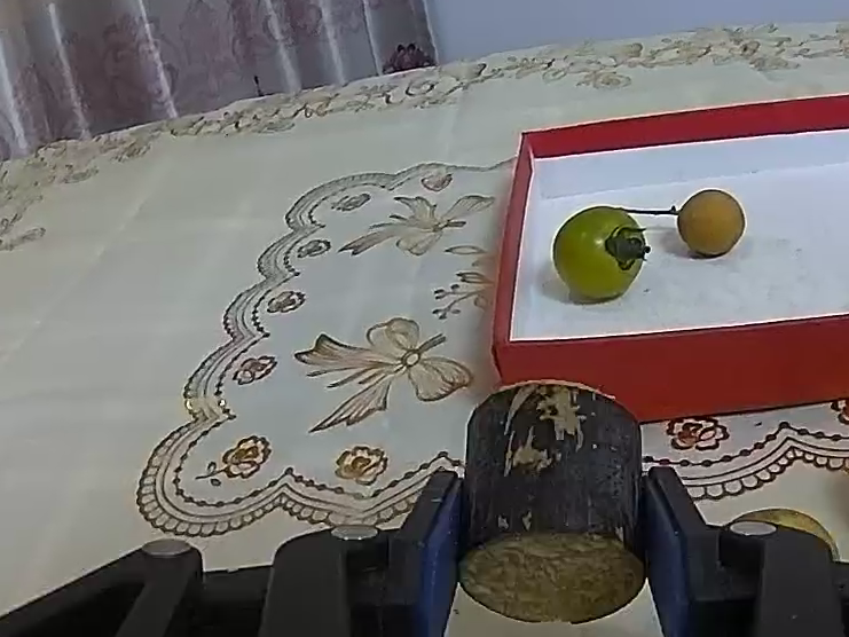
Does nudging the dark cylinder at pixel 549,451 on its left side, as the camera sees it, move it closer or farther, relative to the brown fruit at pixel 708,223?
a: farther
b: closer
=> b
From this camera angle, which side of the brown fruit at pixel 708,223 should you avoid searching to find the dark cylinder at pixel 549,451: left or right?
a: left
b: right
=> b
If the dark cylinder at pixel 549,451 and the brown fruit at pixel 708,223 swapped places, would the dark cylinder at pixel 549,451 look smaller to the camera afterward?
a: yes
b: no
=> a
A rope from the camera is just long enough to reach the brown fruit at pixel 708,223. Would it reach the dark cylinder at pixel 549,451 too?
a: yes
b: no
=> a
